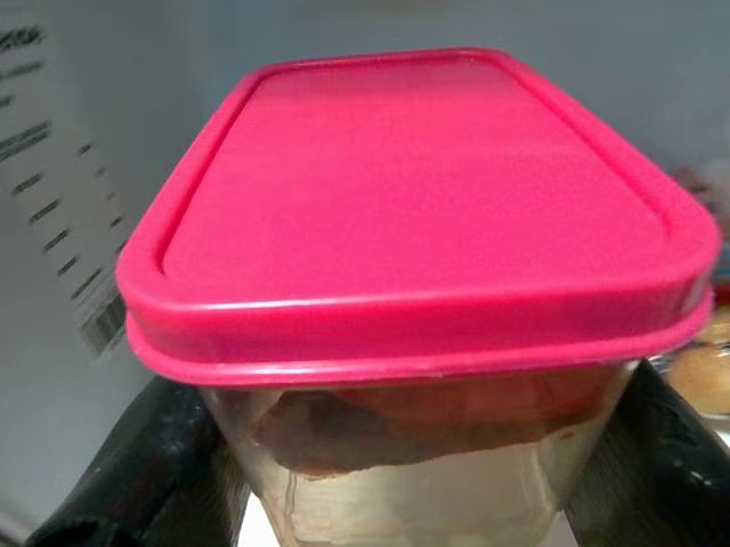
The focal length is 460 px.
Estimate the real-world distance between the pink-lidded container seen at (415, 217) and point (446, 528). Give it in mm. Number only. 52
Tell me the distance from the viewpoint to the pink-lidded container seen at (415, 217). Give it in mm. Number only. 56
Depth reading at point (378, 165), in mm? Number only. 64
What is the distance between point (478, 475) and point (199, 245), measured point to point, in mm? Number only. 50
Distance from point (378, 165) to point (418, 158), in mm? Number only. 6
